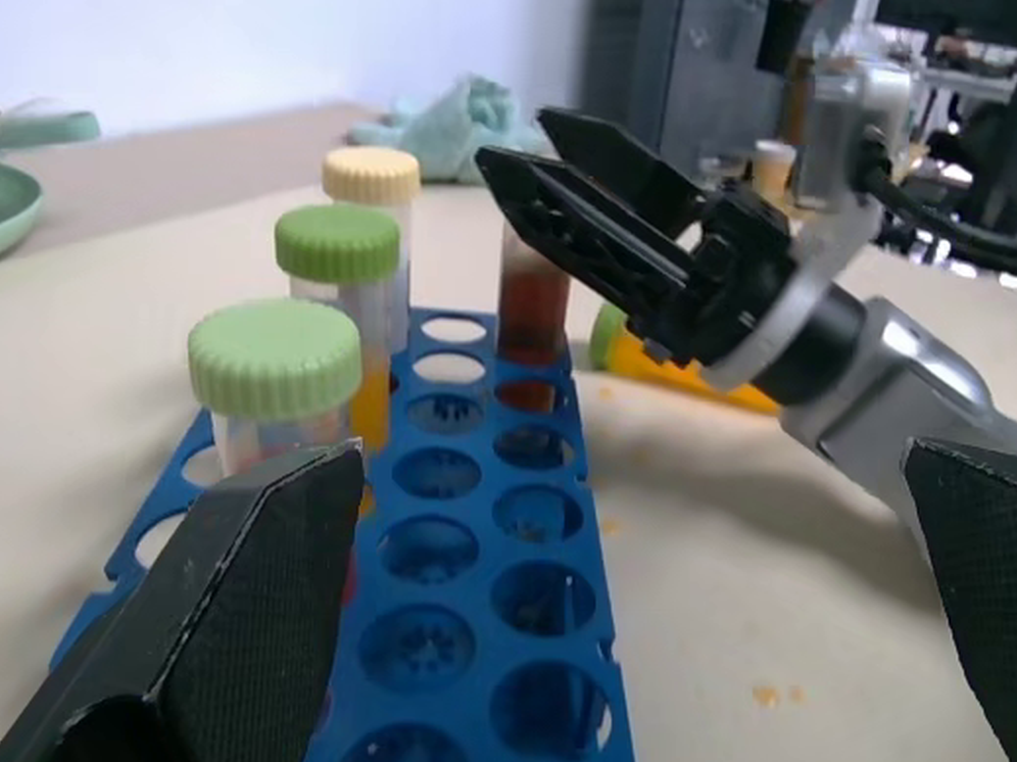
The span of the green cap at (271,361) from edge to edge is 0.033 meters.
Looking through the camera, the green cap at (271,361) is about 0.152 meters away.
